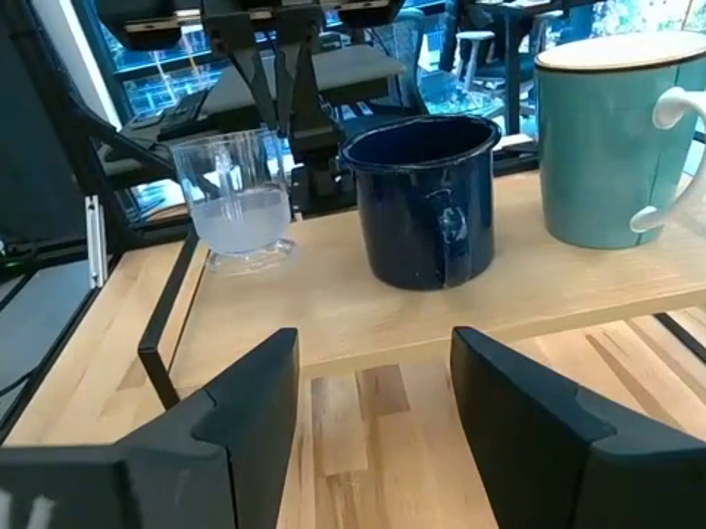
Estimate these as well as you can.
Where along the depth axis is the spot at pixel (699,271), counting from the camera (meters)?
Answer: roughly 0.290 m
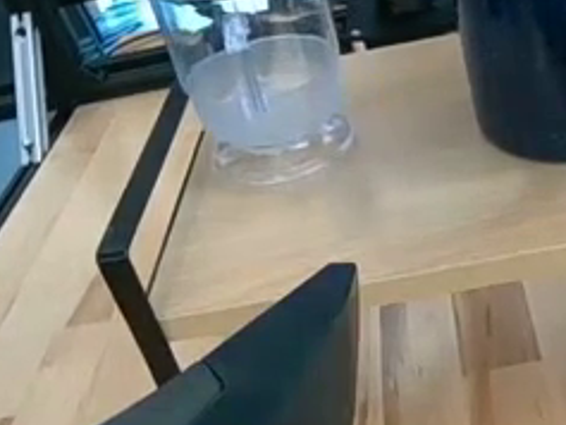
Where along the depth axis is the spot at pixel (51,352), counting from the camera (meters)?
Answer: roughly 0.540 m
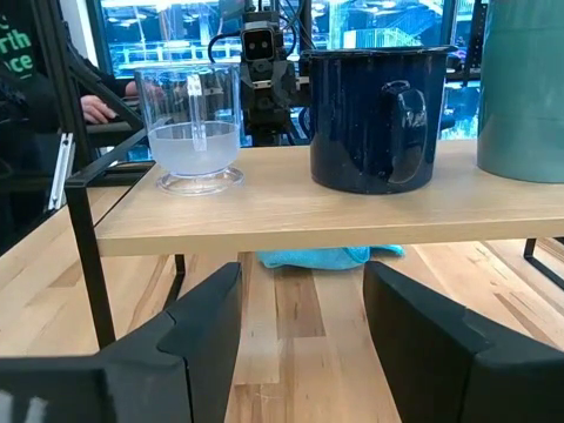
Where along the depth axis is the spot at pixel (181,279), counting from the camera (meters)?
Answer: roughly 0.436 m
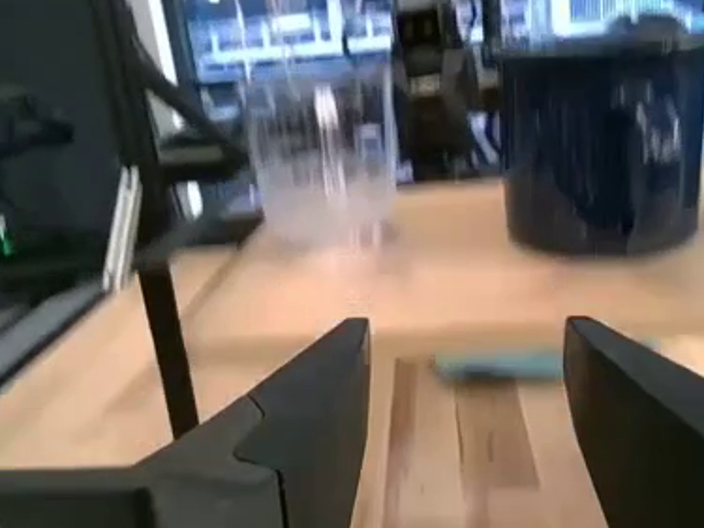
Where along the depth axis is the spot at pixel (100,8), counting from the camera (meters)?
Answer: roughly 0.709 m
